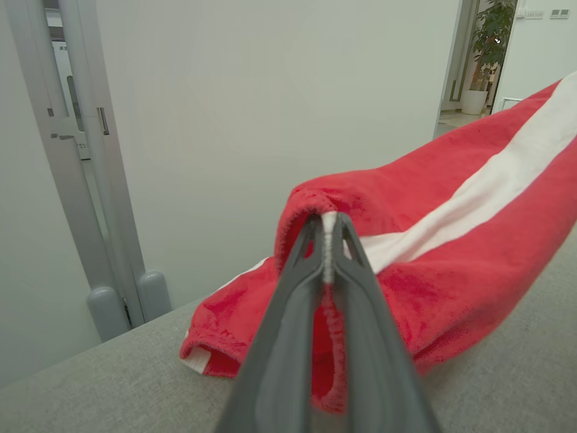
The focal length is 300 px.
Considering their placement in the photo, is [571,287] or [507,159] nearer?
[507,159]

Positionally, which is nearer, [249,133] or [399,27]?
[249,133]

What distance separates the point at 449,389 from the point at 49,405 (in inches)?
9.63

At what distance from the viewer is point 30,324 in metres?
0.45

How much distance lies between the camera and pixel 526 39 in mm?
2589

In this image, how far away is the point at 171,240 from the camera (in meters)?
0.53

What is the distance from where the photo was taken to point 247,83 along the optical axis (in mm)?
506

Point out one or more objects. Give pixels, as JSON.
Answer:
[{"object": "red garment", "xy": [463, 270]}]

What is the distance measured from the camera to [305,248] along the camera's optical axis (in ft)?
0.30

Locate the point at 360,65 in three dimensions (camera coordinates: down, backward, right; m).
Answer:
(-0.350, -0.653, 0.168)

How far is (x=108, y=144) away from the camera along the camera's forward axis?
42.0cm

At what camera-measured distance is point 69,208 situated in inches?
16.75

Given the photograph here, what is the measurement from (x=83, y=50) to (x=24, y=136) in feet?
0.41

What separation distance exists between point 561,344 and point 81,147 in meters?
0.56

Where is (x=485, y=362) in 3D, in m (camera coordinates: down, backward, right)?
(0.103, -0.194, 0.138)

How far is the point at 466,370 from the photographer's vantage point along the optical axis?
18.9 centimetres

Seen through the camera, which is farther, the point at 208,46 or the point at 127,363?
the point at 208,46

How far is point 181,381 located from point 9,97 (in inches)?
14.88
